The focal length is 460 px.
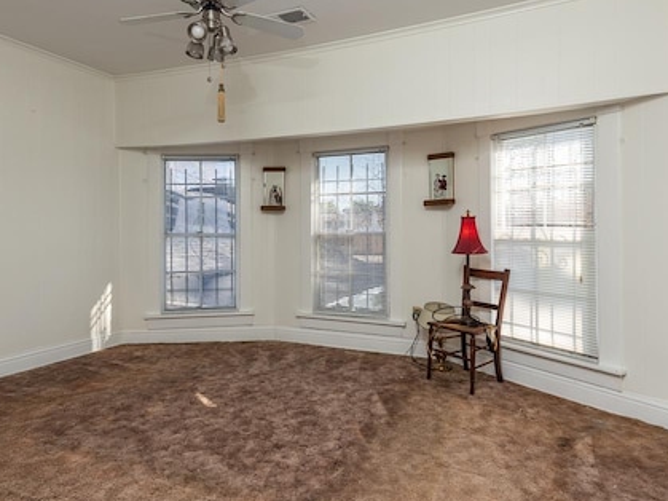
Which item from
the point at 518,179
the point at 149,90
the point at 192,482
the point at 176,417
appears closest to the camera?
the point at 192,482

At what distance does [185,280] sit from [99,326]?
40.0 inches

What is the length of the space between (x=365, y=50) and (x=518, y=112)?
1.36 meters

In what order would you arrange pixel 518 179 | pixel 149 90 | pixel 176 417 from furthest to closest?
pixel 149 90 → pixel 518 179 → pixel 176 417

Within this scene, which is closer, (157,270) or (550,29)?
(550,29)

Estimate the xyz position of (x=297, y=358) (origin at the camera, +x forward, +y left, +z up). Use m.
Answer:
(4.52, 0.37, -1.06)

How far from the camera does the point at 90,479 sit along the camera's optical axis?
7.48 feet

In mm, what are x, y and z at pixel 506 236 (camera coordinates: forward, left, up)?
(3997, -1444, 114)

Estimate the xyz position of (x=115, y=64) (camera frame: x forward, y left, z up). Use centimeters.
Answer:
(448, 219, 186)

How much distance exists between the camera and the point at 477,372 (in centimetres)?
412

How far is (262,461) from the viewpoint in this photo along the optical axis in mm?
2505

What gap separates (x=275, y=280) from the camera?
5267 mm

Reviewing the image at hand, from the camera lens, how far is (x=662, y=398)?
3.09 m

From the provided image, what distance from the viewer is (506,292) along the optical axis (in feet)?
12.7

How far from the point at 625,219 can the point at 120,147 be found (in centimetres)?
473

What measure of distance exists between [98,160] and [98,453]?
3282 mm

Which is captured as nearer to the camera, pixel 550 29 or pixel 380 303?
pixel 550 29

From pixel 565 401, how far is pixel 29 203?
15.7 feet

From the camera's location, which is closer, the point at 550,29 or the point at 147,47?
the point at 550,29

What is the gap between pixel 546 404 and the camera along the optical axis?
3.40 meters

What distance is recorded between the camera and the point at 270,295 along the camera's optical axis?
17.3 ft

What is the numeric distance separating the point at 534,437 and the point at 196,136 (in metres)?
3.88

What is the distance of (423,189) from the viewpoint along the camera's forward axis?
462 centimetres
